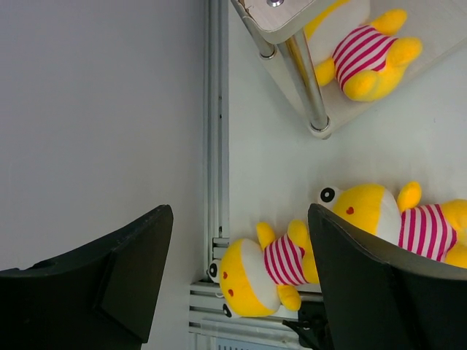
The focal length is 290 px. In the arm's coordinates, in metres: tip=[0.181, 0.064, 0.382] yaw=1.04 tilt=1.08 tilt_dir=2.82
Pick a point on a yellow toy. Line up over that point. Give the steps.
Yellow toy: pixel (258, 276)
Spot straight below the gripper: (319, 221)
Offset right in the picture ≈ -0.088 m
Offset up in the picture ≈ -0.085 m
Picture right, in the arm's axes = (cos(yaw), sin(yaw)) = (cos(1.04), sin(1.04)) = (0.506, 0.862)
Picture up, in the arm's axes = (-sin(yaw), cos(yaw)) = (-0.862, 0.506)
Move = offset right × picture right + offset up × picture up = -0.088 × (0.506, 0.862) + (-0.085) × (-0.862, 0.506) = (0.029, -0.119) m
Goal = tip + move = (0.181, 0.064) + (0.029, -0.119) = (0.210, -0.055) m
Distance to move = √(0.029² + (-0.119)²) = 0.122 m
Lined up to begin with (within 0.02 m)? 0.122 ≥ 0.02, so no
